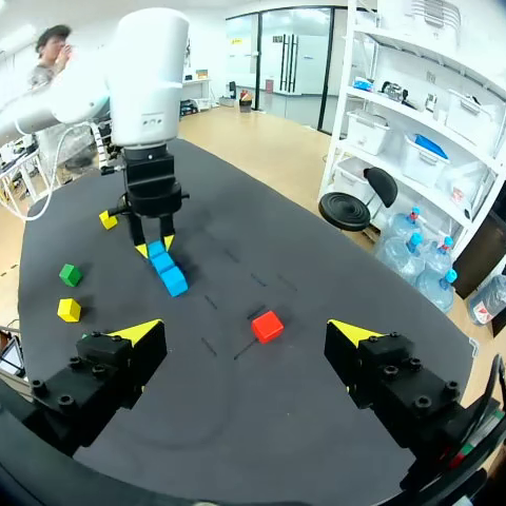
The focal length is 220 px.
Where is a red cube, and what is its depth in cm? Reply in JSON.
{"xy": [266, 326], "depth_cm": 27.7}
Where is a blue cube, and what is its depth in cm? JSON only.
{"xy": [173, 278], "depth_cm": 32.2}
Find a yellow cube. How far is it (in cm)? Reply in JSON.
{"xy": [70, 308], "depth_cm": 26.0}
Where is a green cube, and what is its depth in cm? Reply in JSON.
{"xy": [70, 273], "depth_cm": 31.0}
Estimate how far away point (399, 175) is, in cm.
108.8
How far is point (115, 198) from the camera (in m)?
0.512
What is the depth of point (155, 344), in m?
0.095
